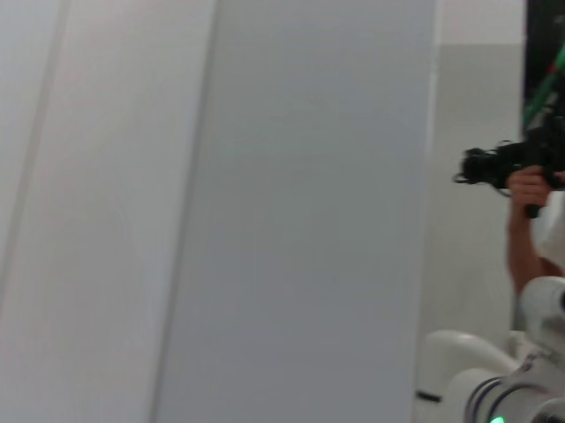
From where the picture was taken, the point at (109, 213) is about 25.6 inches away.
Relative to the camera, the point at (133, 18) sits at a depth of 26.5 inches.
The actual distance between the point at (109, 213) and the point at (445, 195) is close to 50.0 inches.
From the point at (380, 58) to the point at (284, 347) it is 19.0 inches.
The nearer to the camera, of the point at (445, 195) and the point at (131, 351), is the point at (131, 351).
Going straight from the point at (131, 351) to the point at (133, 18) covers 17.1 inches.
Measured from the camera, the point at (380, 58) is 34.1 inches away.
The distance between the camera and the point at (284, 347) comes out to 32.4 inches.
